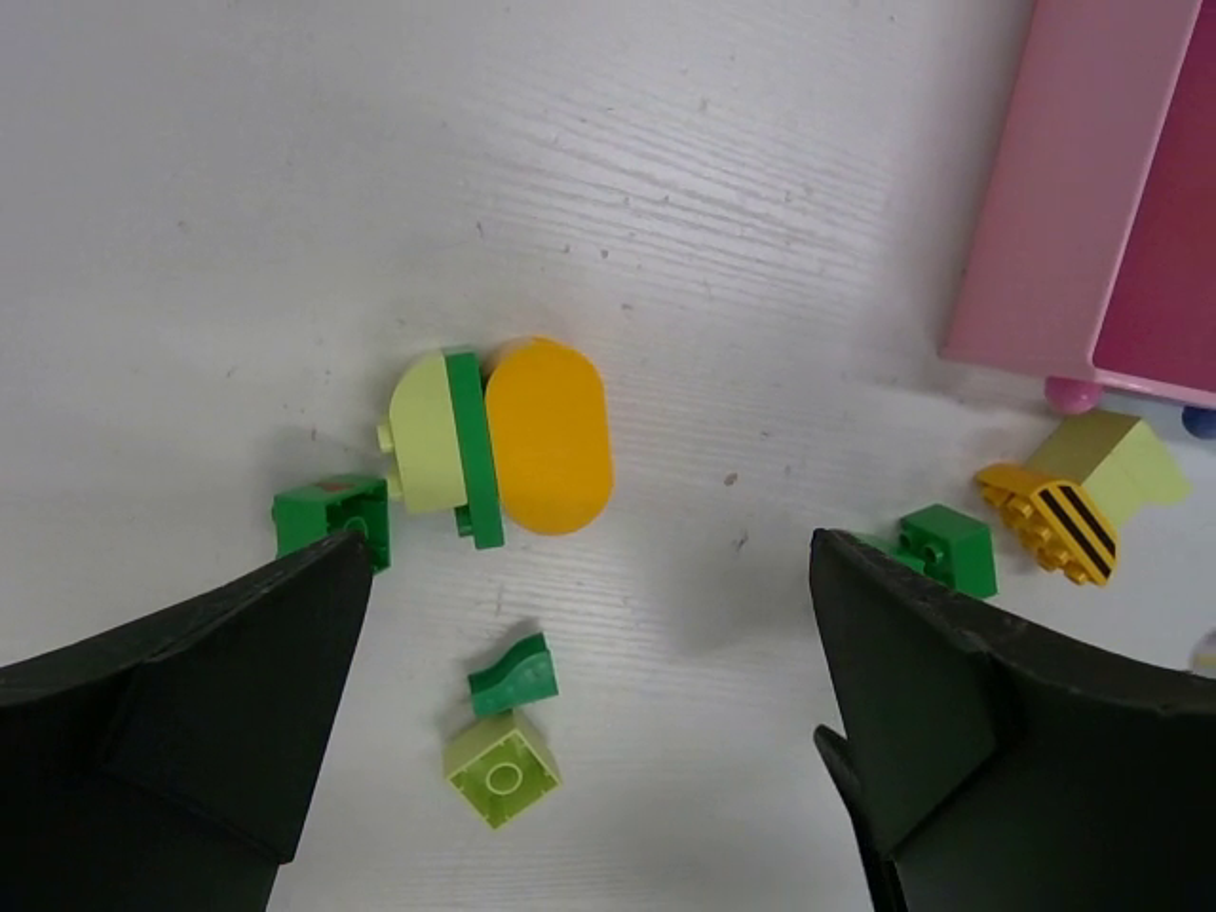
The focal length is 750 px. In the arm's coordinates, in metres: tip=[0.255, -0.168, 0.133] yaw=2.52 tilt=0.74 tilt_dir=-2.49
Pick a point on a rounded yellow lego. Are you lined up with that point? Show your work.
Rounded yellow lego: at (546, 409)
Where the gripper would land if it went straight down: (519, 466)
Gap right in the image ≈ 0.009 m
Gap up in the image ≈ 0.018 m
Image right, in the arm's axes = (cos(yaw), sin(yaw)) = (cos(2.52), sin(2.52)) = (-0.813, 0.582)
Image up, in the arm's axes = (-sin(yaw), cos(yaw)) = (-0.582, -0.813)
Move = gap right × image right + gap up × image up = 0.009 × (-0.813, 0.582) + 0.018 × (-0.582, -0.813) = (-0.018, -0.009) m
Goal = tip + move = (0.255, -0.168) + (-0.018, -0.009) = (0.237, -0.177) m
Distance to move = √((-0.018)² + (-0.009)²) = 0.02012 m
Lined up (within 0.02 m)? 0.02012 ≥ 0.02, so no
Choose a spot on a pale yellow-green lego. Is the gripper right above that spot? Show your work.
Pale yellow-green lego: at (420, 426)
Where the gripper would land if it went straight down: (519, 466)
Gap right in the image ≈ -0.030 m
Gap up in the image ≈ 0.014 m
Image right, in the arm's axes = (cos(yaw), sin(yaw)) = (cos(2.52), sin(2.52)) = (-0.813, 0.582)
Image up, in the arm's axes = (-sin(yaw), cos(yaw)) = (-0.582, -0.813)
Move = gap right × image right + gap up × image up = -0.030 × (-0.813, 0.582) + 0.014 × (-0.582, -0.813) = (0.016, -0.029) m
Goal = tip + move = (0.255, -0.168) + (0.016, -0.029) = (0.271, -0.197) m
Distance to move = √(0.016² + (-0.029)²) = 0.033 m
Lined up (within 0.02 m)? 0.033 ≥ 0.02, so no
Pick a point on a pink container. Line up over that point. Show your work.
Pink container: at (1091, 270)
Where the gripper would land if it went straight down: (519, 466)
Gap right in the image ≈ 0.182 m
Gap up in the image ≈ 0.062 m
Image right, in the arm's axes = (cos(yaw), sin(yaw)) = (cos(2.52), sin(2.52)) = (-0.813, 0.582)
Image up, in the arm's axes = (-sin(yaw), cos(yaw)) = (-0.582, -0.813)
Move = gap right × image right + gap up × image up = 0.182 × (-0.813, 0.582) + 0.062 × (-0.582, -0.813) = (-0.184, 0.056) m
Goal = tip + move = (0.255, -0.168) + (-0.184, 0.056) = (0.071, -0.112) m
Distance to move = √((-0.184)² + 0.056²) = 0.192 m
Lined up already (within 0.02 m)? 0.192 ≥ 0.02, so no
